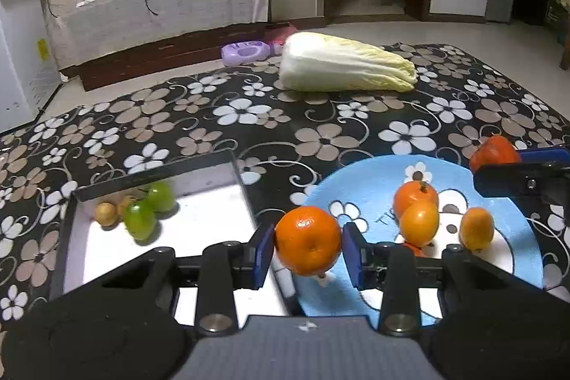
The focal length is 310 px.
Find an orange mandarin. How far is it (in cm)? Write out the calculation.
Pixel: (308, 240)
Opposite edges: (308, 206), (308, 276)
Apparent size = 276 − 206 = 70 px
True size ≈ 3.7 cm
Depth = focal length × true size / apparent size = 310 × 3.7 / 70 = 16.4 cm
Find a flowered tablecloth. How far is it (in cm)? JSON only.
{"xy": [414, 133], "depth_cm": 37.6}
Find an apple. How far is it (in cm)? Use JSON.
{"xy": [494, 150], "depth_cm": 16.0}
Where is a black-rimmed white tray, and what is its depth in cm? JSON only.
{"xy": [234, 162], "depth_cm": 27.2}
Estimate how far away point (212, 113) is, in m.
0.413
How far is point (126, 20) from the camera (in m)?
1.341
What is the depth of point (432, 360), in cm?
4.5
